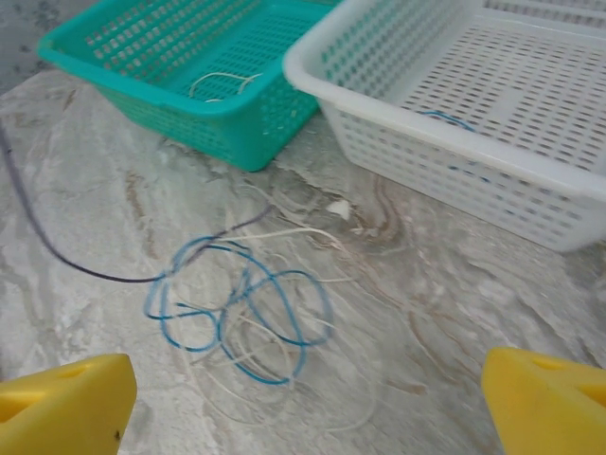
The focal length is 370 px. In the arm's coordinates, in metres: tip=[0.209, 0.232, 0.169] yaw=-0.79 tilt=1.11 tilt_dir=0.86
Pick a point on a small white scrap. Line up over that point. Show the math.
Small white scrap: at (339, 208)
Where the gripper would land: (350, 448)
Offset right in the image ≈ 0.006 m (measured parallel to the ground, though from here the point appears left of the landing spot)
Offset up in the image ≈ 0.178 m
Image right, in the arm's axes = (cos(yaw), sin(yaw)) = (cos(-0.79), sin(-0.79)) = (0.704, -0.710)
Image up, in the arm's axes = (-sin(yaw), cos(yaw)) = (0.710, 0.704)
Move = offset right × image right + offset up × image up = 0.006 × (0.704, -0.710) + 0.178 × (0.710, 0.704) = (0.131, 0.121) m
New position = tip + move = (0.209, 0.232) + (0.131, 0.121) = (0.340, 0.353) m
Distance to move = √(0.131² + 0.121²) = 0.178 m
Already lined up (within 0.02 m)? 0.178 ≥ 0.02, so no
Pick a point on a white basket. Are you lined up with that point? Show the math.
White basket: at (514, 68)
Where the gripper would land: (350, 448)
Offset right in the image ≈ 0.199 m
Offset up in the image ≈ 0.330 m
Image right, in the arm's axes = (cos(yaw), sin(yaw)) = (cos(-0.79), sin(-0.79)) = (0.704, -0.710)
Image up, in the arm's axes = (-sin(yaw), cos(yaw)) = (0.710, 0.704)
Move = offset right × image right + offset up × image up = 0.199 × (0.704, -0.710) + 0.330 × (0.710, 0.704) = (0.374, 0.091) m
New position = tip + move = (0.209, 0.232) + (0.374, 0.091) = (0.583, 0.323) m
Distance to move = √(0.374² + 0.091²) = 0.385 m
Lined up (within 0.02 m)? 0.385 ≥ 0.02, so no
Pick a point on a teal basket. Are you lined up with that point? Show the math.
Teal basket: at (144, 51)
Where the gripper would land: (350, 448)
Offset right in the image ≈ -0.197 m
Offset up in the image ≈ 0.391 m
Image right, in the arm's axes = (cos(yaw), sin(yaw)) = (cos(-0.79), sin(-0.79)) = (0.704, -0.710)
Image up, in the arm's axes = (-sin(yaw), cos(yaw)) = (0.710, 0.704)
Move = offset right × image right + offset up × image up = -0.197 × (0.704, -0.710) + 0.391 × (0.710, 0.704) = (0.139, 0.415) m
New position = tip + move = (0.209, 0.232) + (0.139, 0.415) = (0.348, 0.647) m
Distance to move = √(0.139² + 0.415²) = 0.438 m
Lined up (within 0.02 m)? 0.438 ≥ 0.02, so no
